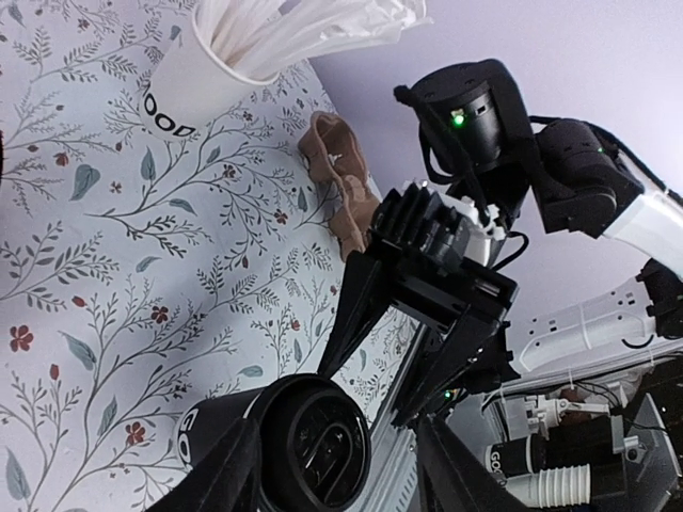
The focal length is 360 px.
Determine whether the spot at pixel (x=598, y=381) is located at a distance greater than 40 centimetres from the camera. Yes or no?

yes

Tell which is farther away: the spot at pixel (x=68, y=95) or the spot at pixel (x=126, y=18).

the spot at pixel (x=126, y=18)

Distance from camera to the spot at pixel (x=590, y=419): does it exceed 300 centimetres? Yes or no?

no

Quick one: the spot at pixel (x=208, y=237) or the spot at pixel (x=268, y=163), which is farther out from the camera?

the spot at pixel (x=268, y=163)

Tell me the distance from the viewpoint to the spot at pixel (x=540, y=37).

44.2 centimetres

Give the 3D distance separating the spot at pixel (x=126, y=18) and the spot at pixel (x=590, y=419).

167.9 centimetres

